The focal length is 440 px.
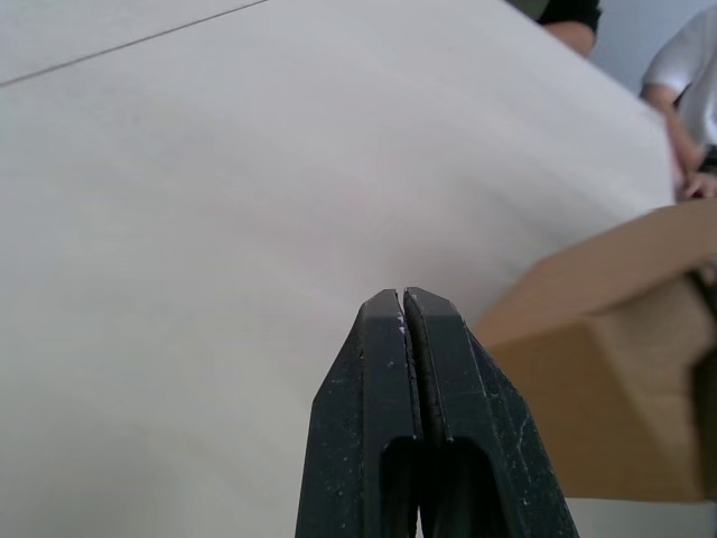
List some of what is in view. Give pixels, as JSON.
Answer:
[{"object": "box", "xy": [604, 382]}]

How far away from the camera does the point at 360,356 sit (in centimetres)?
7.2

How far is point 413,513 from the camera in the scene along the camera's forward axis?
0.062 metres

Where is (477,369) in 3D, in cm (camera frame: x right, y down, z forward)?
(1.8, 1.5, 6.6)

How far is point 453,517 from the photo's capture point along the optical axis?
2.37 inches

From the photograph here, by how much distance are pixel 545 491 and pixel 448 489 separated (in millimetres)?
12

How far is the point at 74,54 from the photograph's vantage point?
0.739ft

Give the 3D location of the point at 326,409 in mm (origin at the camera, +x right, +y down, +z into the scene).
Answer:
(-4, 21, 64)

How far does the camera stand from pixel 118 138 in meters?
0.204

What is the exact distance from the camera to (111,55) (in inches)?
9.30

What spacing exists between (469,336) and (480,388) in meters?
0.011

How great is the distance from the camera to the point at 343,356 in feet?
0.243

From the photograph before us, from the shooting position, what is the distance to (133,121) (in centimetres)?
21.4
